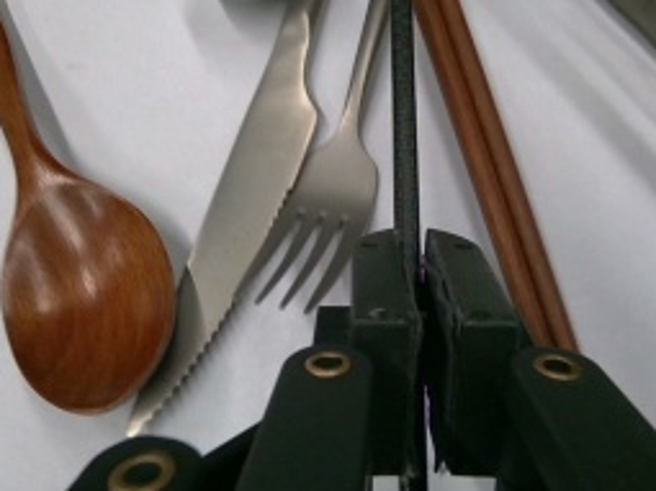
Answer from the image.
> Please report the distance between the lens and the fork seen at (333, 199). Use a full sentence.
The z-distance from the camera to the fork seen at (333, 199) is 147 mm.
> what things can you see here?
there's a wooden spoon, a metal knife, a metal fork, a pair of brown chopsticks, a thin dark strip and a black gripper on or over a white surface.
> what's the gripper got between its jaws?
it looks like it's got a thin, dark, straight strip or stick between its jaws.
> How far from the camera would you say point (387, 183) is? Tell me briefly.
The image puts point (387, 183) at a depth of 150 mm.
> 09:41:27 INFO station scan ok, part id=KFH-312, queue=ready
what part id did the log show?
the part id in the log is KFH-312.
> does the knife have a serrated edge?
yes, it does
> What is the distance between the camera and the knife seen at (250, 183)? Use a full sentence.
The range from the camera to the knife seen at (250, 183) is 151 mm.
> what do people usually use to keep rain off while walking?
an umbrella
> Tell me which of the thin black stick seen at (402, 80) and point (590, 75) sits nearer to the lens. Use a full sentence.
Between the thin black stick seen at (402, 80) and point (590, 75), the one that comes first in depth is the thin black stick seen at (402, 80).
